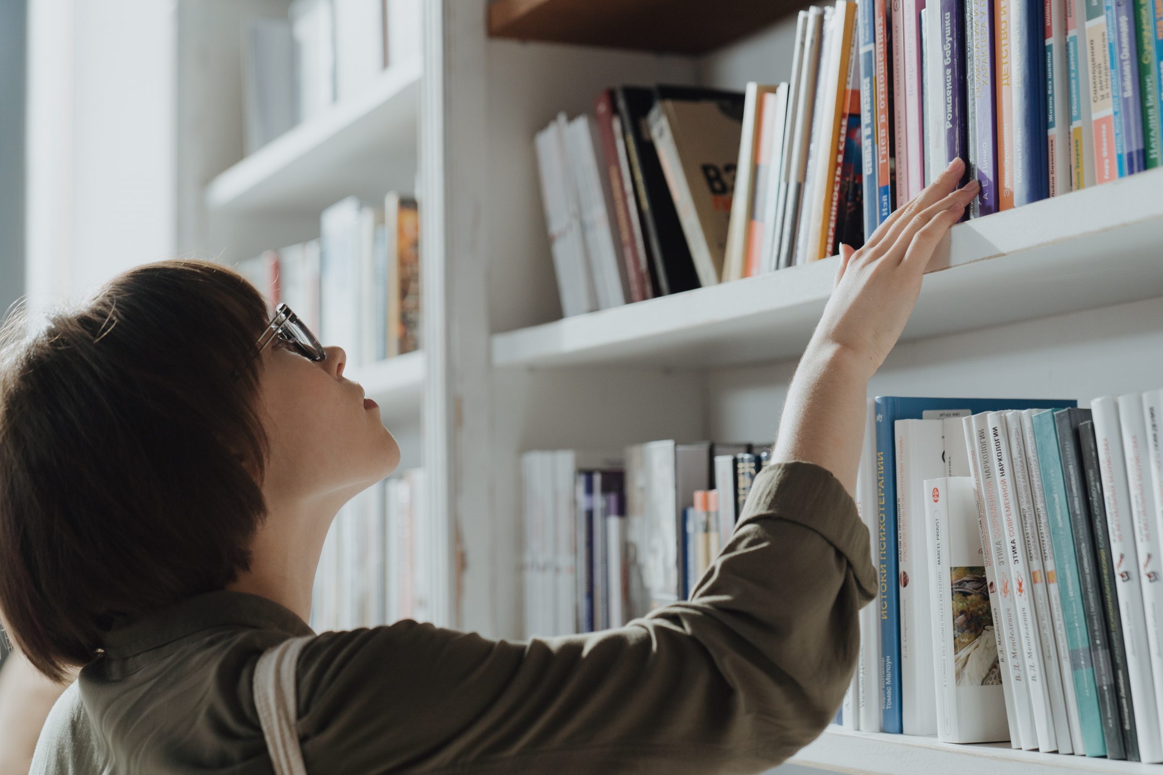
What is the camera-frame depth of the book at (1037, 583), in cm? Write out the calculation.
Edges: (1016, 412), (1070, 753)
Real span parallel to the image plane ≈ 24.8 cm
Span in the image = √((1070 - 1016)² + (753 - 412)²) = 345 px
Focal length ≈ 1160 px
Distance from the camera = focal length × real span / span in the image = 1160 × 24.8 / 345 = 83.4 cm
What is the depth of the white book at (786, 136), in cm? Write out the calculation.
Edges: (798, 14), (767, 271)
Real span parallel to the image plane ≈ 24.6 cm
Span in the image = √((798 - 767)² + (271 - 14)²) = 259 px
Distance from the camera = focal length × real span / span in the image = 1160 × 24.6 / 259 = 110.2 cm
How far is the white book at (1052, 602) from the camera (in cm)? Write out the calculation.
Edges: (1030, 409), (1069, 752)
Real span parallel to the image plane ≈ 24.6 cm
Span in the image = √((1069 - 1030)² + (752 - 409)²) = 345 px
Distance from the camera = focal length × real span / span in the image = 1160 × 24.6 / 345 = 82.7 cm
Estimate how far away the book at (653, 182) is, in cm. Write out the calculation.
Edges: (631, 86), (680, 291)
Real span parallel to the image plane ≈ 23.5 cm
Span in the image = √((680 - 631)² + (291 - 86)²) = 211 px
Distance from the camera = focal length × real span / span in the image = 1160 × 23.5 / 211 = 129.2 cm
